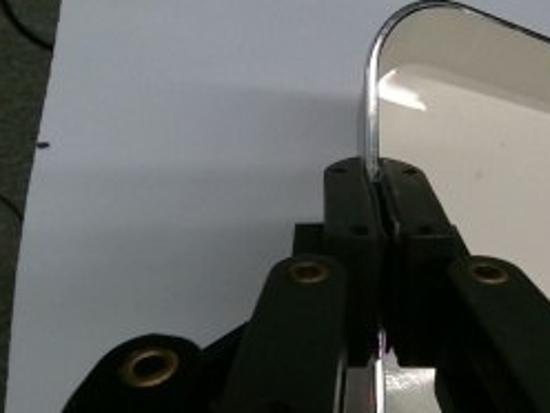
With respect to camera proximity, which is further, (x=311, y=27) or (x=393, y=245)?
(x=311, y=27)

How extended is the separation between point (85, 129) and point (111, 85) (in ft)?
0.065

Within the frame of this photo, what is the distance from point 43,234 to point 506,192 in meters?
0.146

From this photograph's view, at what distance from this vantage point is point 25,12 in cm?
100.7

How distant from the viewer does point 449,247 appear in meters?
0.076

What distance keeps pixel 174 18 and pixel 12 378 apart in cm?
13.4

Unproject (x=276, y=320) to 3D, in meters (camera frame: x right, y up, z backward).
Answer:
(0.000, -0.015, -0.062)

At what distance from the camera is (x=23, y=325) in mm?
136

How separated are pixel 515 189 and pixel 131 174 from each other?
0.419 feet

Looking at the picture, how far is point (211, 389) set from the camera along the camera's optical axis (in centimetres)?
6.5

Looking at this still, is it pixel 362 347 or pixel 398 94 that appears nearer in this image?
pixel 362 347

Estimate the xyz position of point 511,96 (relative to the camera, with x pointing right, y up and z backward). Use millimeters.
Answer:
(83, 39, -159)

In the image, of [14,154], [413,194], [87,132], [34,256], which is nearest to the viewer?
[413,194]

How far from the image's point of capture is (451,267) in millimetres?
71

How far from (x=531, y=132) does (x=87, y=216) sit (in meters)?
0.149

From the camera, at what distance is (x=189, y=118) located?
0.174 metres

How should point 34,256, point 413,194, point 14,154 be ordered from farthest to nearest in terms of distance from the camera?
1. point 14,154
2. point 34,256
3. point 413,194

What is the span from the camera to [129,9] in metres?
0.190

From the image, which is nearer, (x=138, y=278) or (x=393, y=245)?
(x=393, y=245)

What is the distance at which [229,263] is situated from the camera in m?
0.152

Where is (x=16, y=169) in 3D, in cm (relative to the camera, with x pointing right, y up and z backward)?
(-43.1, 6.2, -87.5)

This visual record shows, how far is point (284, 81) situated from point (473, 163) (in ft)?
0.259

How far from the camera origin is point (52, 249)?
14.6cm
